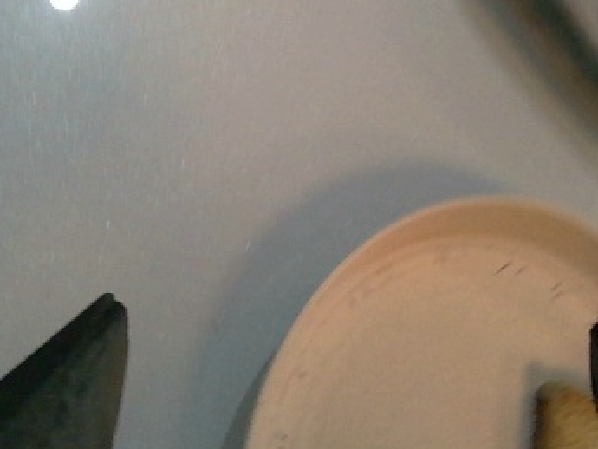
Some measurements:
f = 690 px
Checking the point at (557,82) against the plate at (432,377), the farther from the camera turns out to be the point at (557,82).
Checking the point at (104,253) against the point at (338,174), the farther from the camera turns out to be the point at (338,174).
Checking the point at (51,380) against the point at (96,71), the farther from the camera turns out to be the point at (96,71).
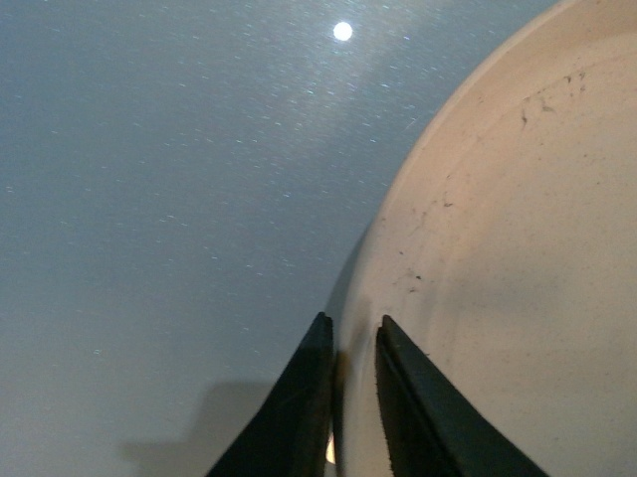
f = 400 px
Checking the point at (411,269) against the point at (254,128), the farther from the camera turns out to be the point at (254,128).
Checking the plate at (518,257) against the point at (470,35), the farther from the camera turns out to be the point at (470,35).
